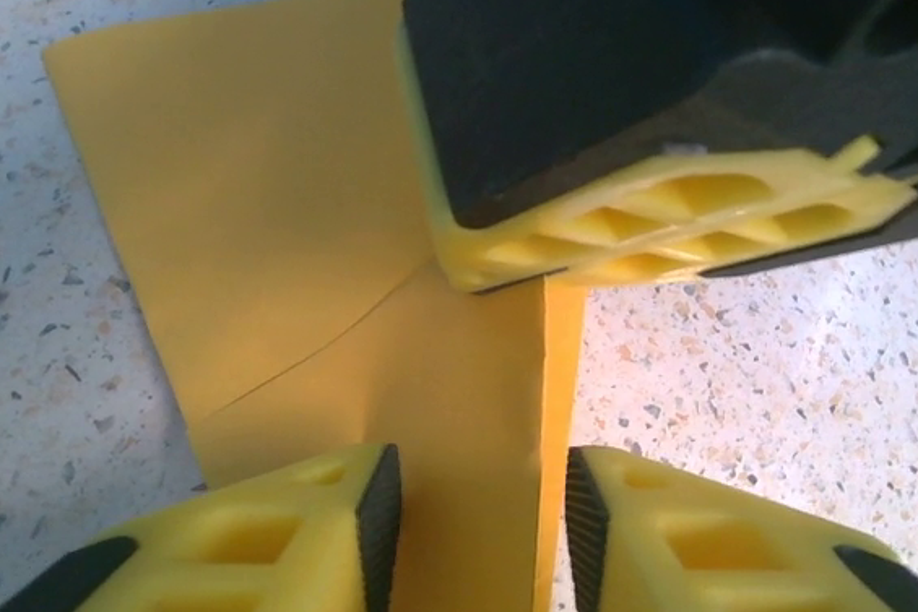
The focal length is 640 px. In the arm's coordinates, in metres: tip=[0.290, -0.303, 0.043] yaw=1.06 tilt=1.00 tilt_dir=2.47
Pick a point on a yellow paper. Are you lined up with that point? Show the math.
Yellow paper: pixel (244, 140)
Where the gripper would land if it went straight down: (452, 497)
Gap right in the image ≈ -0.050 m
Gap up in the image ≈ 0.075 m
Image right, in the arm's axes = (cos(yaw), sin(yaw)) = (cos(1.06), sin(1.06)) = (0.489, 0.872)
Image up, in the arm's axes = (-sin(yaw), cos(yaw)) = (-0.872, 0.489)
Move = gap right × image right + gap up × image up = -0.050 × (0.489, 0.872) + 0.075 × (-0.872, 0.489) = (-0.090, -0.007) m
Target = tip + move = (0.290, -0.303) + (-0.090, -0.007) = (0.200, -0.310) m
Length of the move = √((-0.090)² + (-0.007)²) = 0.090 m
Lined up (within 0.02 m)? 0.090 ≥ 0.02, so no
